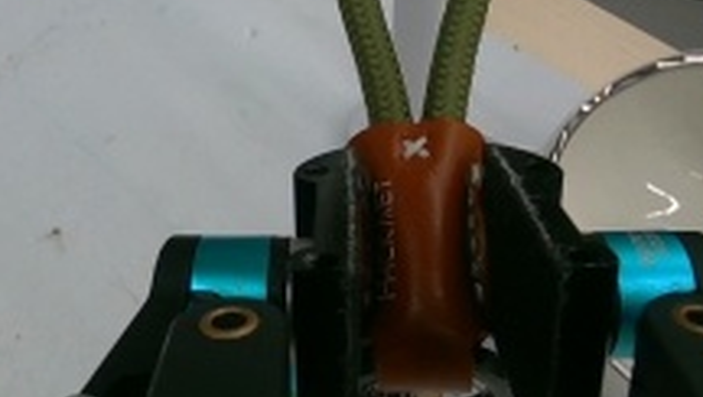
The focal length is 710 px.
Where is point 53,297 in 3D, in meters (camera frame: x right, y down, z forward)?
(-0.133, 0.044, 0.317)

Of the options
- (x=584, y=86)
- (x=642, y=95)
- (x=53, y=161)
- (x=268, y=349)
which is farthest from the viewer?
(x=584, y=86)

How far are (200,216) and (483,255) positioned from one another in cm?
25.6

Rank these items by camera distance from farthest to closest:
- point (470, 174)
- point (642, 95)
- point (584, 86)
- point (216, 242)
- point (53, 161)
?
point (584, 86) → point (53, 161) → point (642, 95) → point (470, 174) → point (216, 242)

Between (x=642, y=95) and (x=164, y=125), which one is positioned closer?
(x=642, y=95)

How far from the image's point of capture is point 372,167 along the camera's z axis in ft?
0.355

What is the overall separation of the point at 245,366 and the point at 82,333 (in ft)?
0.891

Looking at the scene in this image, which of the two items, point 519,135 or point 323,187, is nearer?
point 323,187

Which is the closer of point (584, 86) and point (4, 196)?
point (4, 196)

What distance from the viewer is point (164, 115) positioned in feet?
1.222

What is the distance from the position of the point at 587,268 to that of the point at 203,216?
11.09 inches

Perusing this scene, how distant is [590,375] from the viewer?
79 mm

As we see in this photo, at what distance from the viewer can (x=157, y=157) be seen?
1.175 feet

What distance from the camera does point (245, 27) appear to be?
1.334ft

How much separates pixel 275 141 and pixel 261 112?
0.068 feet

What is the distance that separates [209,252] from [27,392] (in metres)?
0.251

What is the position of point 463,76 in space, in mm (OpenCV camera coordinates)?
(19, -20, 118)

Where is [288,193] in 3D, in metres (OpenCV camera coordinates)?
(-0.031, -0.003, 0.346)

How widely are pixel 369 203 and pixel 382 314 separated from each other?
0.017 metres

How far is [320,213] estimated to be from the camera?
0.090m

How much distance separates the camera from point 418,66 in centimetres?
28.6

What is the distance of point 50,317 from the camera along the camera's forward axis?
31.2 centimetres

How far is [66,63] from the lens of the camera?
0.392 meters
